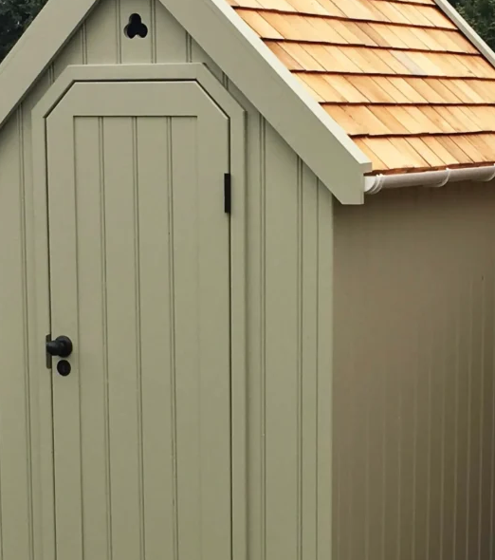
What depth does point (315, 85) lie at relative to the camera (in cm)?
436

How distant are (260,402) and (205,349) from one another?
11.1 inches

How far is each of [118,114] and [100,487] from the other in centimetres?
141

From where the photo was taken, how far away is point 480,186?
5.31 meters

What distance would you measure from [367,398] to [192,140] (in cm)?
113

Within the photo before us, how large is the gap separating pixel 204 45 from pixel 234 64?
0.45ft

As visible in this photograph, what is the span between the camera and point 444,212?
5.02 m

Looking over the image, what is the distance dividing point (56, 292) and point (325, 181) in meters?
1.25

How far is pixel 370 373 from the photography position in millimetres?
4568

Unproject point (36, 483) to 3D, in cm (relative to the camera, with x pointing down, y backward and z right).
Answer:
(80, -498, -83)

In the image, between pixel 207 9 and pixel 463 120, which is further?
pixel 463 120

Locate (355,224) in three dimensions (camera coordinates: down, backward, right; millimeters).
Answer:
(-195, -4401, 379)

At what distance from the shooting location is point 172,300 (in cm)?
459

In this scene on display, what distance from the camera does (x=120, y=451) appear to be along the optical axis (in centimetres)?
476

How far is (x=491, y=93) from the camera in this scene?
18.6 ft

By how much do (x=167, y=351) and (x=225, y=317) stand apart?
0.93 feet

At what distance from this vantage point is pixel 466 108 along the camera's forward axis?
5289 mm

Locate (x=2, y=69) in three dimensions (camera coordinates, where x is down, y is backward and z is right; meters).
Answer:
(-0.79, -4.79, -0.93)

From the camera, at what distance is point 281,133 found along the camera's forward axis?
4247 millimetres

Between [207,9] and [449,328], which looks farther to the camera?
[449,328]

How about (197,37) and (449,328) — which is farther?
(449,328)
